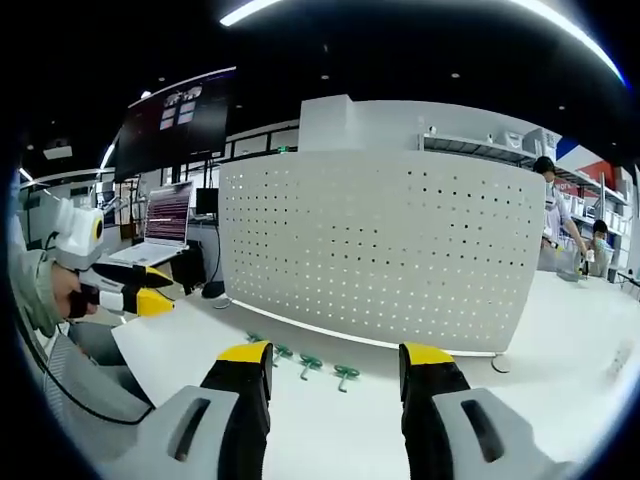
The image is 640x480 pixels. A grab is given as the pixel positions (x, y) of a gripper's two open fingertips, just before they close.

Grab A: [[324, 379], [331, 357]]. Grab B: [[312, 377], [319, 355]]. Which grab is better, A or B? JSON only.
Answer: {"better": "B", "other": "misses"}

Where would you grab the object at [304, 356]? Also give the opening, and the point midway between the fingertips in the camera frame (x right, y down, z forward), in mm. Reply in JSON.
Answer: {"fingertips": [[295, 360], [326, 367]], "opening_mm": 57, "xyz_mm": [-38, 208, 332]}

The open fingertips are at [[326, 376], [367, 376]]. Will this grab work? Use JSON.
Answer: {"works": true}

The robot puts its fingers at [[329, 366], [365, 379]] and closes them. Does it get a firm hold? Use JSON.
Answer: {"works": true}

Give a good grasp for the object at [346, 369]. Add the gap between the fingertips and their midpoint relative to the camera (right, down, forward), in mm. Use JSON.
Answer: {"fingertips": [[328, 375], [365, 378]], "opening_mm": 63, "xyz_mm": [24, 216, 302]}

